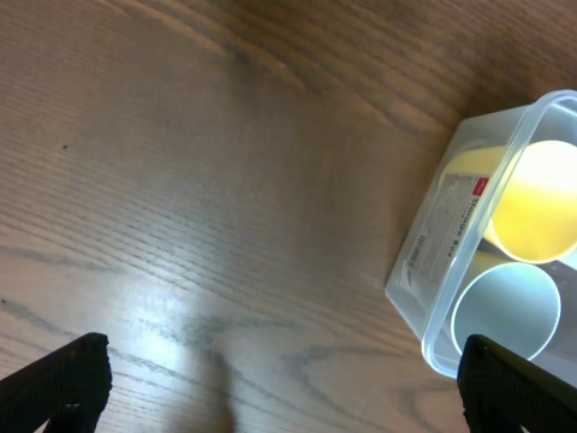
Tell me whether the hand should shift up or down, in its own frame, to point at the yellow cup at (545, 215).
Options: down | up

down

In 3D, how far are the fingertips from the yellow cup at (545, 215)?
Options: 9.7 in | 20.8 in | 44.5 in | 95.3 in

9.7 in

